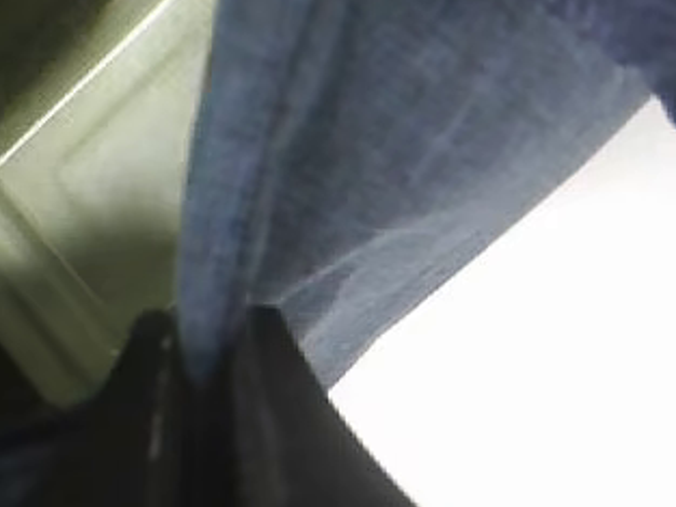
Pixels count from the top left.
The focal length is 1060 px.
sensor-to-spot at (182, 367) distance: 10 centimeters
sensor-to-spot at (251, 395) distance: 10 centimeters
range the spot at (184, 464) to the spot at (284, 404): 1 centimeter
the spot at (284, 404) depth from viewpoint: 10 centimeters
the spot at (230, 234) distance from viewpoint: 11 centimeters
